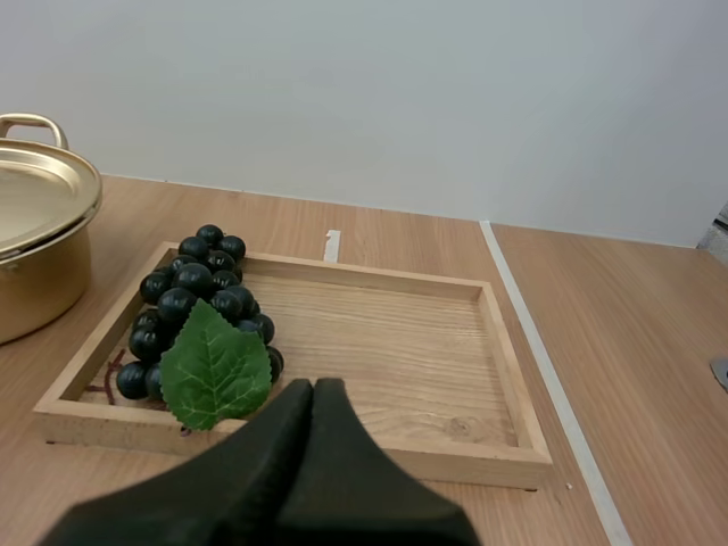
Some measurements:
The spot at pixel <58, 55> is 11.5 cm above the table.
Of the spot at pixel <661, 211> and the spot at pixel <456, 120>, the spot at pixel <661, 211> is lower.
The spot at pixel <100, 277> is 0.0 cm above the table.
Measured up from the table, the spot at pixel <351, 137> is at 7.4 cm.
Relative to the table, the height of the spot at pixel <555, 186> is 5.2 cm.
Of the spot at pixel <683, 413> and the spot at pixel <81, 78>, the spot at pixel <81, 78> is higher.
